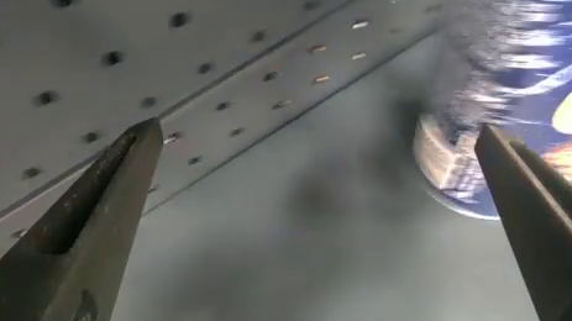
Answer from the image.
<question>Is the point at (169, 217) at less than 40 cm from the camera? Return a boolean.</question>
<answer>True</answer>
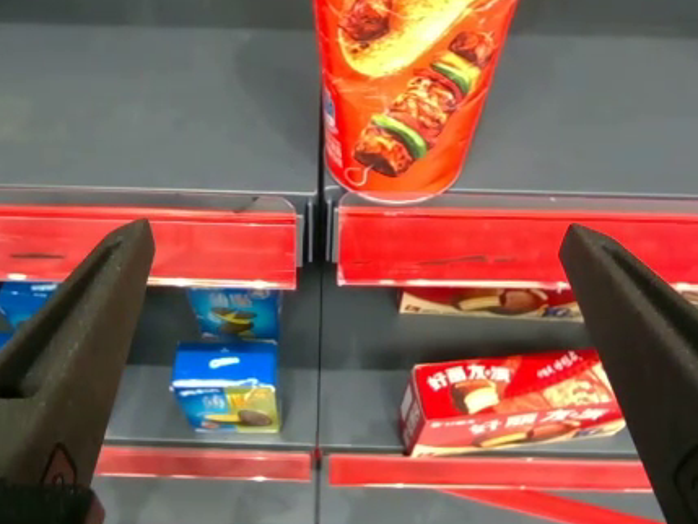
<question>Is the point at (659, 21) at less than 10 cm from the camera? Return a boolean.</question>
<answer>False</answer>
